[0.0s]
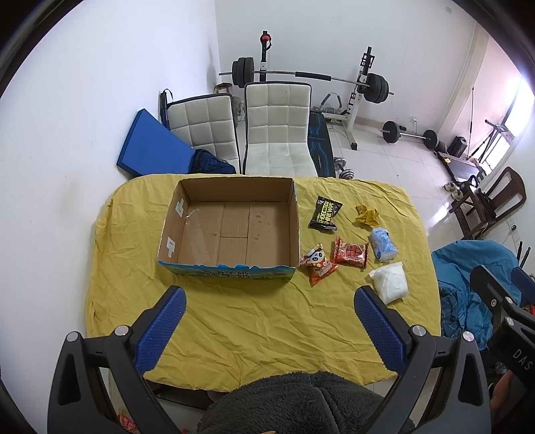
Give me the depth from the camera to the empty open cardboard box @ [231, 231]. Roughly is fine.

58 cm

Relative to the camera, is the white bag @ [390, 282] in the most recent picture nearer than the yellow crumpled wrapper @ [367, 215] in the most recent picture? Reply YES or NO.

YES

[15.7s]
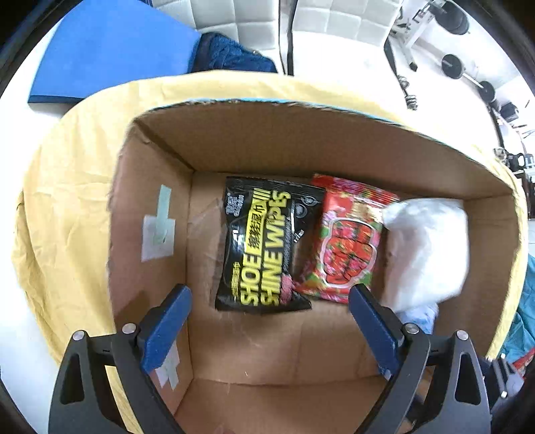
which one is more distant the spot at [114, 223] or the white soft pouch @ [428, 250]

The white soft pouch @ [428, 250]

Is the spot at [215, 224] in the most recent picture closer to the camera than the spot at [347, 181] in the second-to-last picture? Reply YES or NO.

YES

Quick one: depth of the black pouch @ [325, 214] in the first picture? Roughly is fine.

62 cm

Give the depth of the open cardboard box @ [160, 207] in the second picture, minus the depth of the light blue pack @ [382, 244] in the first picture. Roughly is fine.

-43 cm

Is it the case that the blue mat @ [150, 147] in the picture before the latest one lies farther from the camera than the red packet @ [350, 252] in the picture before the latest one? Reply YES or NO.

YES

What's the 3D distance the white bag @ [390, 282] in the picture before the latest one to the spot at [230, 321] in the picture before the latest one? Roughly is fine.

45 cm

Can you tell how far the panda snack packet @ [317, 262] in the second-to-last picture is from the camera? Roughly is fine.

54 cm

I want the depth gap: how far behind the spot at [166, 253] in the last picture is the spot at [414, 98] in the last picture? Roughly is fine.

68 cm

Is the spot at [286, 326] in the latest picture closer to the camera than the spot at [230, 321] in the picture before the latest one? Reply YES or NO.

YES

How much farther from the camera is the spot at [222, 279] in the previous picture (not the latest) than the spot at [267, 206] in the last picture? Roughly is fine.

36 cm

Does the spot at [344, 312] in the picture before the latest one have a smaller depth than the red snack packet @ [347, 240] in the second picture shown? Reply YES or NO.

NO

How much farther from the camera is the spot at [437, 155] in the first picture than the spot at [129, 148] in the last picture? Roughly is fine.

203 cm

